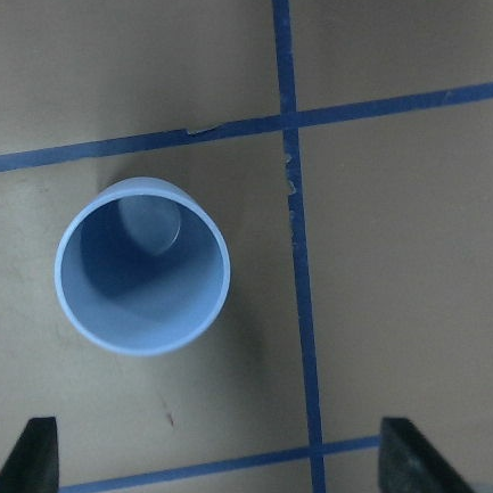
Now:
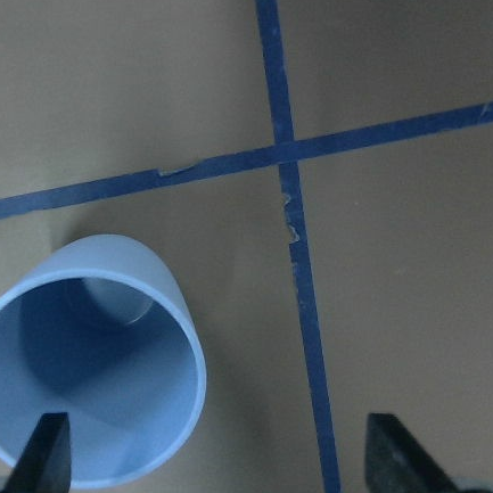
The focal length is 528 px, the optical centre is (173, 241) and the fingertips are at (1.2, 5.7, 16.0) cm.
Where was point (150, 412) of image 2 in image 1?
[178, 311]
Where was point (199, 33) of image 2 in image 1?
[226, 21]
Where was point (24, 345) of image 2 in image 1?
[84, 261]
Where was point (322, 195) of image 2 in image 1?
[316, 156]
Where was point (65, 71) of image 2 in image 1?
[117, 46]
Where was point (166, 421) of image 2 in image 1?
[190, 317]
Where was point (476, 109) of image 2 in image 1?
[442, 93]
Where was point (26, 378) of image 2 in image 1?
[86, 282]
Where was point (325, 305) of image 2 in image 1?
[313, 247]
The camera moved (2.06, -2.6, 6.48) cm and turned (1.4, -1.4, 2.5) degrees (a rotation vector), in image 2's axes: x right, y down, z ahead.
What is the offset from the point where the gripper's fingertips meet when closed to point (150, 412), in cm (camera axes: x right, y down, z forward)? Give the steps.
Match in image 1: (178, 311)
Lens distortion: small
Corrected for the turn = (178, 311) rotated by (-1.4, 1.4, -2.5) degrees = (194, 324)
Parallax in y = 324 − 412 = -88 px
Pixels from centre = 324 − 241 = 83 px
Depth = (focal length × move down − pixels from centre × move ahead) ÷ parallax = (528 × (-2.6) − 83 × 6.48) ÷ (-88) = (-1372.8 − 537.84) ÷ (-88) = -1910.64 ÷ (-88) = 21.7 cm
Right of the camera = (x − centre x) × depth ÷ focal length = (150 − 173) × 21.7 ÷ 528 = -0.9 cm
Down from the camera = (y − centre y) × depth ÷ focal length = (412 − 241) × 21.7 ÷ 528 = 7.0 cm
Offset = (right, down, depth) − fingertips = (-0.9, 7.0, 21.7) − (1.2, 5.7, 16.0) = (-2.1, 1.3, 5.7) cm
Between the fingers? no
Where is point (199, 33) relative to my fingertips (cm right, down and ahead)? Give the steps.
Match in image 1: (226, 21)
Lens distortion: small
Corrected for the turn = (226, 21) rotated by (-1.4, 1.4, -2.5) degrees = (229, 33)
Parallax in x = 229 − 199 = 30 px
Pixels from centre = 229 − 173 = 56 px
Depth = (focal length × move right − pixels from centre × move ahead) ÷ parallax = (528 × 2.06 − 56 × 6.48) ÷ 30 = (1087.68 − 362.88) ÷ 30 = 724.8 ÷ 30 = 24.2 cm
Right of the camera = (x − centre x) × depth ÷ focal length = (199 − 173) × 24.2 ÷ 528 = 1.2 cm
Down from the camera = (y − centre y) × depth ÷ focal length = (33 − 241) × 24.2 ÷ 528 = -9.5 cm
Offset = (right, down, depth) − fingertips = (1.2, -9.5, 24.2) − (1.2, 5.7, 16.0) = (0.0, -15.2, 8.2) cm
Between the fingers? no
